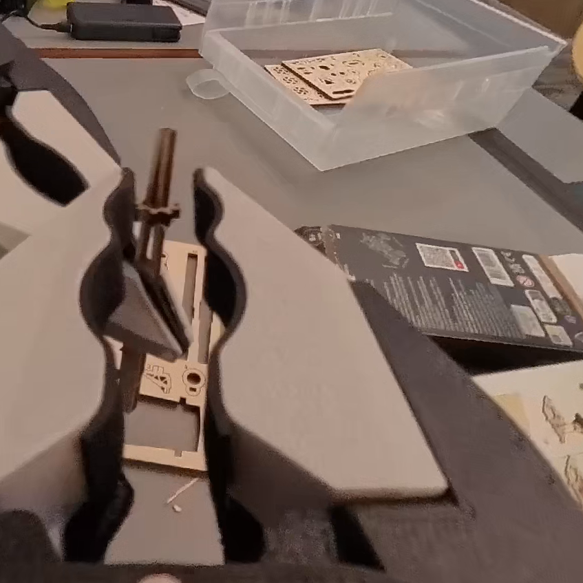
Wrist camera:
Which is nearer to us in this shot, the point at <508, 244> or the point at <421, 352>?

Pretty sure it's the point at <421, 352>.

How far is the point at <328, 169> from me, looking through this camera?

Somewhere near 51 centimeters.

What's the z-distance of the point at <70, 146> from the camera?

Looks like 17 centimeters.

At what distance from the camera does the point at <101, 319> appear?

About 10 centimeters from the camera.

From where this photo was taken, how far away is the point at <273, 100>?

51 centimeters.

In this picture, how far from the camera is the point at <137, 325>?

About 15 centimeters.

Give an estimate of the distance between the point at <101, 319> and the point at <421, 352>.

About 5 centimeters, straight-line.

